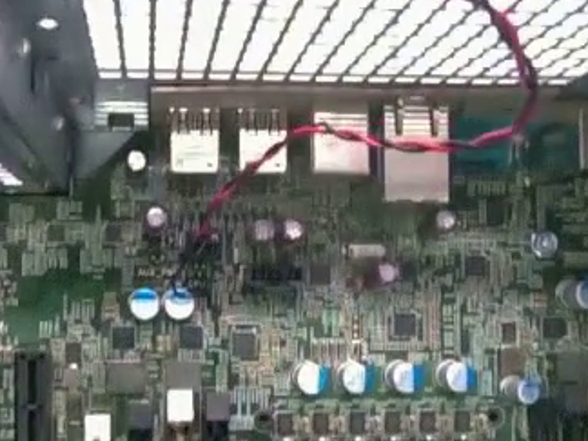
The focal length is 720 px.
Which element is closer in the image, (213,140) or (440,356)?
(213,140)

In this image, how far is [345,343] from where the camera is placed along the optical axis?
205 millimetres

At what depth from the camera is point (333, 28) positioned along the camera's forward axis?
13.9 cm

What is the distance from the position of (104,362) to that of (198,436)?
0.108ft

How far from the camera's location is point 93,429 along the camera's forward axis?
17.1cm

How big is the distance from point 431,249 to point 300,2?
10.5 centimetres

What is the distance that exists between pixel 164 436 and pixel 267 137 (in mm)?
84

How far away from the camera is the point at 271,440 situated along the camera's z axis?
0.198 m

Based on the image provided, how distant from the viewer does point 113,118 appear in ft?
0.574

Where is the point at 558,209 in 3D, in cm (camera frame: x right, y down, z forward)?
(7.6, -0.3, 22.3)

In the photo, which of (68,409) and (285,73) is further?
(68,409)

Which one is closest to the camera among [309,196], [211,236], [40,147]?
[40,147]

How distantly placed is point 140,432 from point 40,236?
0.199 feet

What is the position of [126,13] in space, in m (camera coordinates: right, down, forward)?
(-0.030, -0.037, 0.127)

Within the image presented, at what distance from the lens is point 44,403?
182 mm

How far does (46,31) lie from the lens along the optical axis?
131mm

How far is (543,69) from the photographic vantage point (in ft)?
0.563
